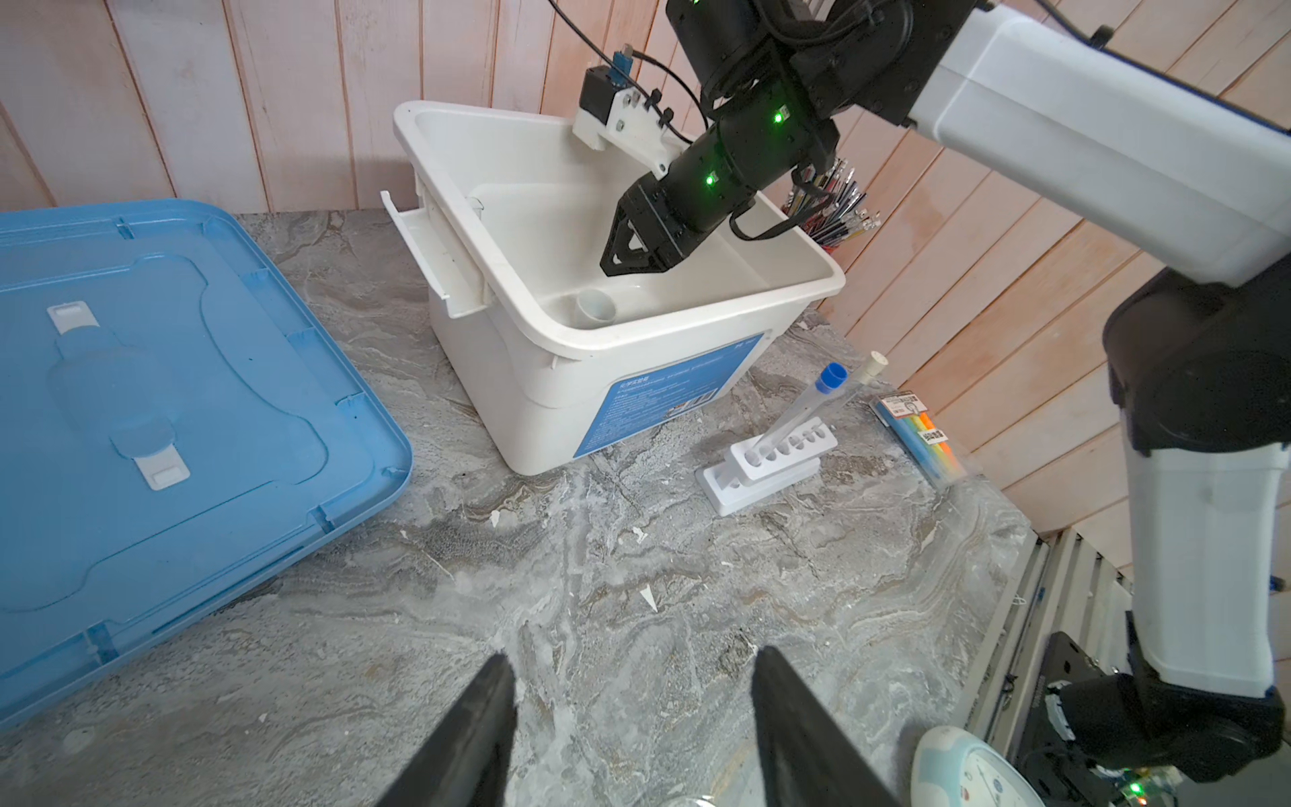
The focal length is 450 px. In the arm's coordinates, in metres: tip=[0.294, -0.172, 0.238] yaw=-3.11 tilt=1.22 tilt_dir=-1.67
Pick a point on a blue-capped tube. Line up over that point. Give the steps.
Blue-capped tube: at (804, 409)
Spot straight below the gripper: (498, 791)
Offset right in the picture ≈ 0.178 m
Offset up in the picture ≈ 0.209 m
Picture right, in the arm's axes = (cos(yaw), sin(yaw)) = (cos(-3.11), sin(-3.11)) = (-1.000, -0.032)
Picture up, in the arm's axes = (-sin(yaw), cos(yaw)) = (0.032, -1.000)
Move = offset right * picture right + offset up * picture up = 0.178 * (-1.000, -0.032) + 0.209 * (0.032, -1.000) = (-0.171, -0.215) m
Goal = tip + move = (0.294, -0.172) + (-0.171, -0.215) = (0.123, -0.387) m
Distance to move = sqrt((-0.171)^2 + (-0.215)^2) = 0.275 m
Lined up already (within 0.02 m)? 0.275 >= 0.02, so no
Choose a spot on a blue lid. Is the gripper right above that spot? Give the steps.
Blue lid: at (175, 419)
Spot straight below the gripper: (498, 791)
Offset right in the picture ≈ -0.243 m
Offset up in the picture ≈ 0.179 m
Picture right, in the arm's axes = (cos(yaw), sin(yaw)) = (cos(-3.11), sin(-3.11)) = (-1.000, -0.032)
Picture up, in the arm's axes = (-sin(yaw), cos(yaw)) = (0.032, -1.000)
Move = offset right * picture right + offset up * picture up = -0.243 * (-1.000, -0.032) + 0.179 * (0.032, -1.000) = (0.249, -0.171) m
Goal = tip + move = (0.294, -0.172) + (0.249, -0.171) = (0.543, -0.343) m
Distance to move = sqrt(0.249^2 + (-0.171)^2) = 0.302 m
Lined up (within 0.02 m)? 0.302 >= 0.02, so no
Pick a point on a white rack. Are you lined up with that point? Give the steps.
White rack: at (765, 465)
Spot straight below the gripper: (498, 791)
Offset right in the picture ≈ 0.195 m
Offset up in the picture ≈ 0.220 m
Picture right, in the arm's axes = (cos(yaw), sin(yaw)) = (cos(-3.11), sin(-3.11)) = (-1.000, -0.032)
Picture up, in the arm's axes = (-sin(yaw), cos(yaw)) = (0.032, -1.000)
Move = offset right * picture right + offset up * picture up = 0.195 * (-1.000, -0.032) + 0.220 * (0.032, -1.000) = (-0.188, -0.226) m
Goal = tip + move = (0.294, -0.172) + (-0.188, -0.226) = (0.106, -0.398) m
Distance to move = sqrt((-0.188)^2 + (-0.226)^2) = 0.294 m
Lined up (within 0.02 m)? 0.294 >= 0.02, so no
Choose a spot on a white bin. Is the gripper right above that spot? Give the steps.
White bin: at (538, 399)
Spot straight below the gripper: (498, 791)
Offset right in the picture ≈ -0.019 m (as if seen from straight overhead; perspective puts the point's pixel right of the landing spot)
Offset up in the picture ≈ 0.175 m
Picture right, in the arm's axes = (cos(yaw), sin(yaw)) = (cos(-3.11), sin(-3.11)) = (-1.000, -0.032)
Picture up, in the arm's axes = (-sin(yaw), cos(yaw)) = (0.032, -1.000)
Move = offset right * picture right + offset up * picture up = -0.019 * (-1.000, -0.032) + 0.175 * (0.032, -1.000) = (0.025, -0.174) m
Goal = tip + move = (0.294, -0.172) + (0.025, -0.174) = (0.319, -0.346) m
Distance to move = sqrt(0.025^2 + (-0.174)^2) = 0.176 m
Lined up (within 0.02 m)? 0.176 >= 0.02, so no
